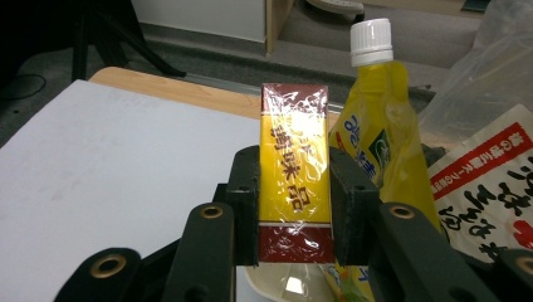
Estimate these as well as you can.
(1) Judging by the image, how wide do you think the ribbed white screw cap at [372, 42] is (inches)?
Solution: About 0.7 in.
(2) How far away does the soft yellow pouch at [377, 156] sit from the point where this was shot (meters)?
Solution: About 0.143 m.
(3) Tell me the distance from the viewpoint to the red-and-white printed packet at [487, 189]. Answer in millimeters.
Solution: About 150 mm.
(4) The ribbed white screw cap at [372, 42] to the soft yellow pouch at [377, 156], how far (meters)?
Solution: About 0.057 m.
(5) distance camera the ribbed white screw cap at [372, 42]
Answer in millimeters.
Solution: About 133 mm.
